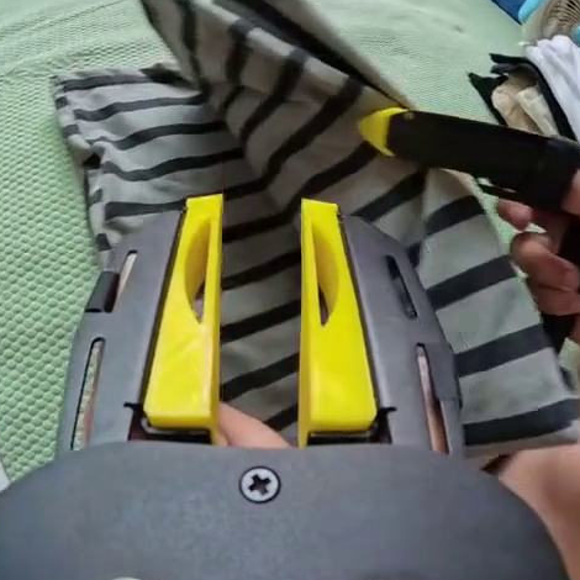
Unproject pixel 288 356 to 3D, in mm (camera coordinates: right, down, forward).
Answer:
(-1, 44, 232)

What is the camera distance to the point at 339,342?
81mm

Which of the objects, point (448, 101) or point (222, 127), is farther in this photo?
point (448, 101)

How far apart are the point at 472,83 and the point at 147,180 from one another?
0.498 metres

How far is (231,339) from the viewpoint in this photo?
8.80 inches

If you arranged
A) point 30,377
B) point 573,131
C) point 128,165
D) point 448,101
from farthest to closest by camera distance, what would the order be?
point 448,101
point 573,131
point 128,165
point 30,377

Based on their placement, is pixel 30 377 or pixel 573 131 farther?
pixel 573 131

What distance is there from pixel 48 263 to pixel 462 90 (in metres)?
0.551

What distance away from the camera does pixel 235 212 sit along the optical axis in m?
0.246

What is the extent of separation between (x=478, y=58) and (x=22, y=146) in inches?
27.98

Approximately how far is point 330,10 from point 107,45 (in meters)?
0.335

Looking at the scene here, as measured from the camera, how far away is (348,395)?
0.239 ft

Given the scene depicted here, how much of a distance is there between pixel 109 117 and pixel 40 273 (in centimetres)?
14.3

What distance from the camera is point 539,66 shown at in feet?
1.023

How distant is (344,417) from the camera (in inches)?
2.75

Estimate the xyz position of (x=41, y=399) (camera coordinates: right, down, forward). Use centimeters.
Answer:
(-15.3, 7.6, 18.1)

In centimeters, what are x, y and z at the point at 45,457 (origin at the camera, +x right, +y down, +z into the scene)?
(-14.5, 11.1, 17.1)

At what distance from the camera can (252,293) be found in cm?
23.7

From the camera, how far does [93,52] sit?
0.857ft

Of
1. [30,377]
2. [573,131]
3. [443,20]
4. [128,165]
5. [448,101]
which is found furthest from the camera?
[443,20]

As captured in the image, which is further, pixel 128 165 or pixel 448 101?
pixel 448 101

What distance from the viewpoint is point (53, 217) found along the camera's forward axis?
210mm

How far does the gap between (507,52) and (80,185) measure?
2.835 feet
